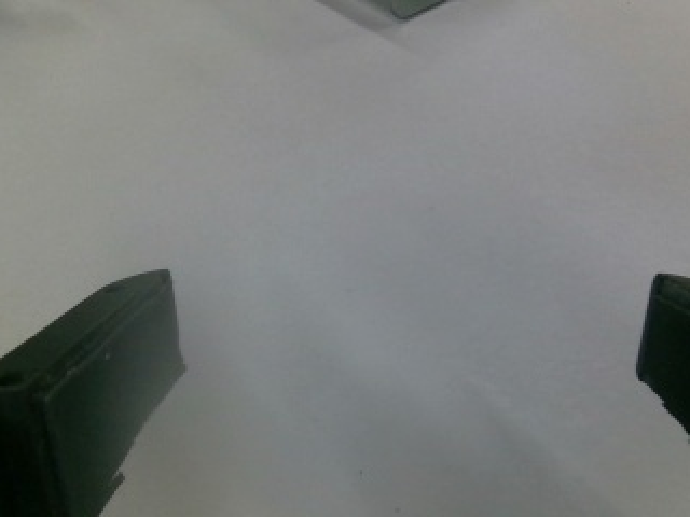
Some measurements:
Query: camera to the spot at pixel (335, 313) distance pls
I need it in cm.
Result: 15.5 cm.
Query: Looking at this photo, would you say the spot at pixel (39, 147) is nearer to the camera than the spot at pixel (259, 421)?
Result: No.
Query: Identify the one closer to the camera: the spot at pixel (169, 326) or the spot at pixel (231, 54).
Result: The spot at pixel (169, 326).
